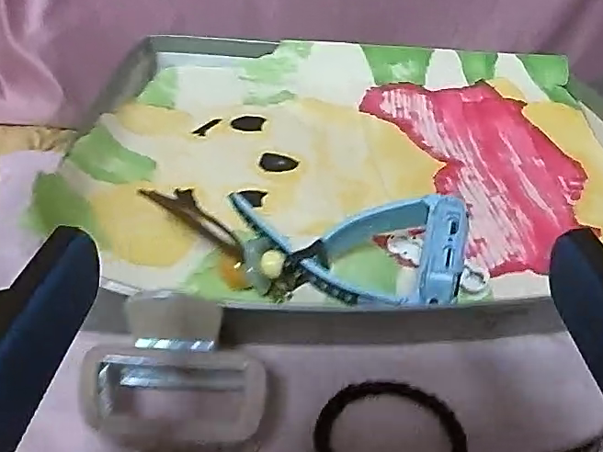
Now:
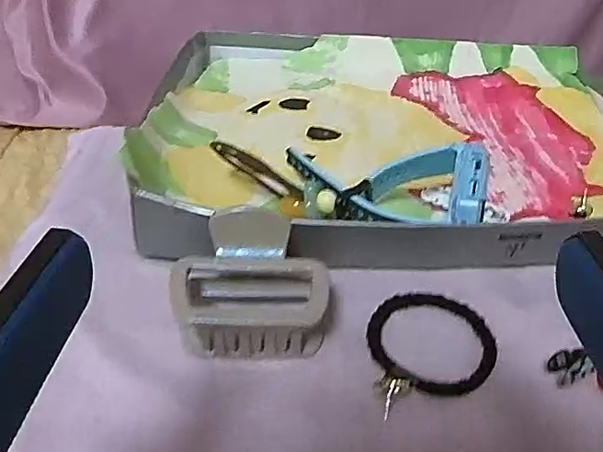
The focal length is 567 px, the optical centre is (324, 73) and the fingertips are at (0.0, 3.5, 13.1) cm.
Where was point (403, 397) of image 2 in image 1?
out of view
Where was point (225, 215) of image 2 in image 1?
[146, 299]
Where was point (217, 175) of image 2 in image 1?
[151, 221]
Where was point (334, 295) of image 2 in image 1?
[275, 390]
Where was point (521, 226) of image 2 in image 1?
[502, 300]
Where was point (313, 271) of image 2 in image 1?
[248, 369]
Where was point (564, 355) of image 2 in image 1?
out of view
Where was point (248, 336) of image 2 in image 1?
[172, 447]
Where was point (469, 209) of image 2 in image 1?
[441, 285]
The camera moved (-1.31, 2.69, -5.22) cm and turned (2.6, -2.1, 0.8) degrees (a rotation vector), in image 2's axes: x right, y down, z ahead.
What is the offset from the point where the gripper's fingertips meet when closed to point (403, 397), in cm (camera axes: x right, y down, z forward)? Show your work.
In image 1: out of view, so can't triangulate
Estimated depth: about 19.1 cm
Right of the camera: about 3.0 cm
Down from the camera: about 12.5 cm
From the fingertips = (right, down, depth) - fingertips = (3.0, 12.5, 19.1) - (0.0, 3.5, 13.1) = (3.0, 9.0, 6.0) cm
Between the fingers? no
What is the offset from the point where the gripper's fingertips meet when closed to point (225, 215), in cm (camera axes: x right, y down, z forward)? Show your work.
In image 1: (146, 299)
Lens distortion: too large to triangulate
Estimated depth: about 22.2 cm
Right of the camera: about -4.0 cm
Down from the camera: about 5.7 cm
From the fingertips = (right, down, depth) - fingertips = (-4.0, 5.7, 22.2) - (0.0, 3.5, 13.1) = (-4.0, 2.2, 9.1) cm
Between the fingers? no
